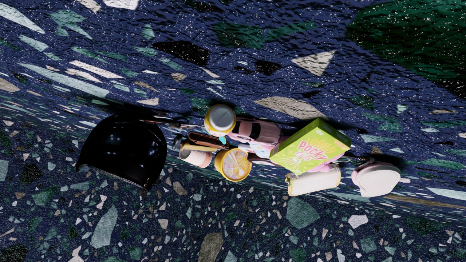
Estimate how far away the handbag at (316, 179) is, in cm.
101.1
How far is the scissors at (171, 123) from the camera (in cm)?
87.5
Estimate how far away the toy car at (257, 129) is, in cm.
73.6
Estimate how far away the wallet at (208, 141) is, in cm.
111.1
